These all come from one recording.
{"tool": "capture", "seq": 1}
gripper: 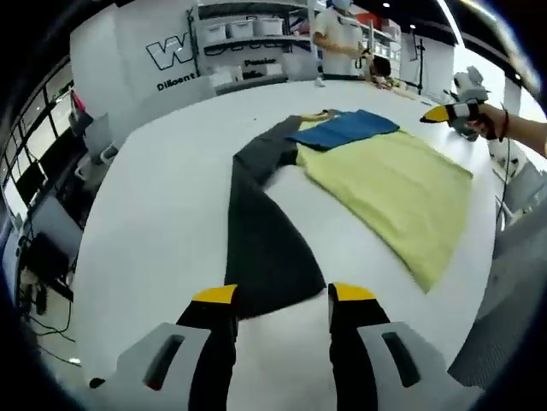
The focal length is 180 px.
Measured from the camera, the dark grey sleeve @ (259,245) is eighteen centimetres away.
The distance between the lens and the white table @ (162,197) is twenty-five centimetres.
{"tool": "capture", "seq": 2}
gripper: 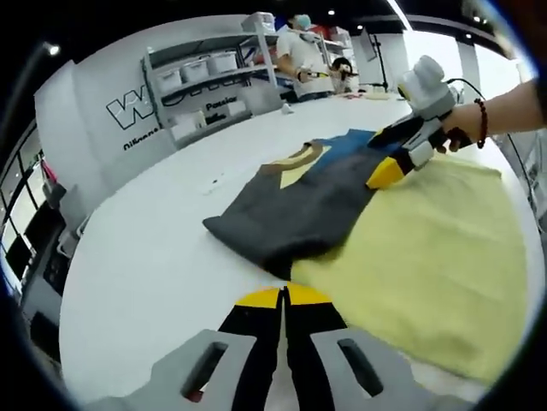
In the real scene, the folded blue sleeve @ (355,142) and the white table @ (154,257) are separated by forty centimetres, point to point.
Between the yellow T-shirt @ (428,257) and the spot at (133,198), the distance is sixty-three centimetres.
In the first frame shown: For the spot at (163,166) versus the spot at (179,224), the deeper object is the spot at (163,166).
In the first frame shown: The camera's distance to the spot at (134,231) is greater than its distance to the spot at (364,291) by twelve centimetres.
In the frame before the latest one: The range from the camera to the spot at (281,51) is two hundred sixteen centimetres.
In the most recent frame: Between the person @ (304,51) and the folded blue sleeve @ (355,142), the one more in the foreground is the folded blue sleeve.
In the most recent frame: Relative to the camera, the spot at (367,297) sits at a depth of eleven centimetres.
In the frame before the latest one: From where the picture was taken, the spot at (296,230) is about nineteen centimetres away.
